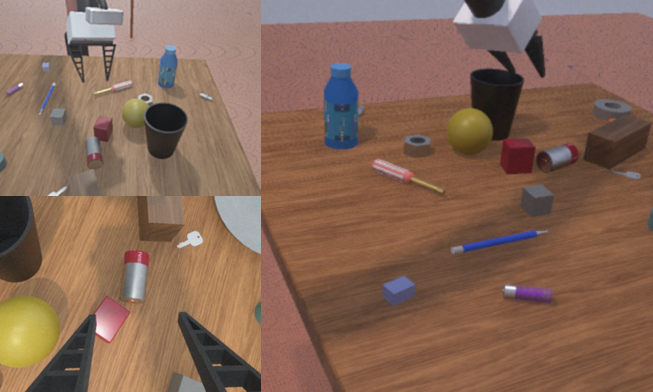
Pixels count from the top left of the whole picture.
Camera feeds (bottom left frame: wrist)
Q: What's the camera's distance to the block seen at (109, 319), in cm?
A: 21.8
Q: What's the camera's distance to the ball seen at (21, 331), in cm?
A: 17.4
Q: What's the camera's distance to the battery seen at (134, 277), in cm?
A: 24.6
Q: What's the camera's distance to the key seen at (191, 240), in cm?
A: 30.7
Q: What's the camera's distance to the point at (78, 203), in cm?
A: 28.9
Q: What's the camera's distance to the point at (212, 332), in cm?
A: 28.6
